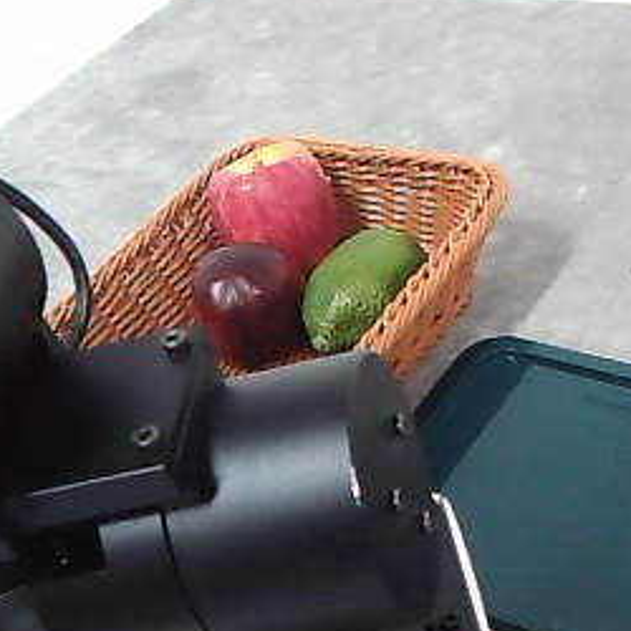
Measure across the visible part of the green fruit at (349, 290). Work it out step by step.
Actual size ~ 7.6 cm
Edges: (308, 337), (402, 232)
Apparent size = sqrt((402 - 308)**2 + (337 - 232)**2) = 141 px
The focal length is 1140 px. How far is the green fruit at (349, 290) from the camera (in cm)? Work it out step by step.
Depth = focal length * actual size / apparent size = 1140 * 7.6 / 141 = 61.4 cm
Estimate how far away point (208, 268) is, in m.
0.587
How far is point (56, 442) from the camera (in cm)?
23.8
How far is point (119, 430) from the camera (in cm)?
23.8
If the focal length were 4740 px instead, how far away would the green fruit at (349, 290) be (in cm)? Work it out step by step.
Depth = focal length * actual size / apparent size = 4740 * 7.6 / 141 = 255.5 cm
